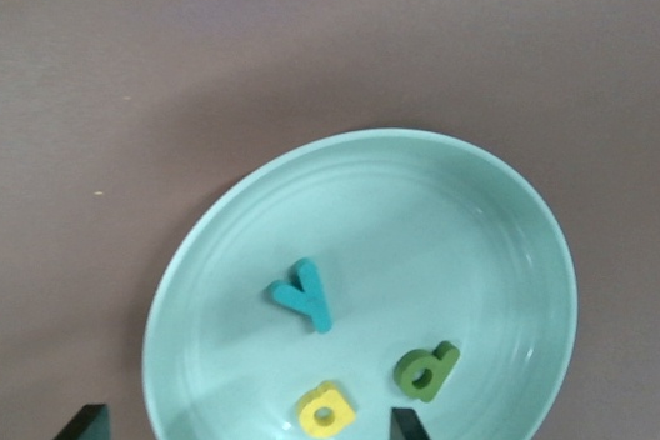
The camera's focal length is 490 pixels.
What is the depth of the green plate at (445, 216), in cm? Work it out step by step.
Physical size: about 19.7 cm
Opposite edges: (155, 434), (560, 229)
Apparent size = sqrt((560 - 155)^2 + (434 - 229)^2) = 454 px
Depth = focal length * physical size / apparent size = 490 * 19.7 / 454 = 21.3 cm
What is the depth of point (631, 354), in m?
0.277
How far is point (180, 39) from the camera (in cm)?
19.3
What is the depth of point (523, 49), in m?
0.220
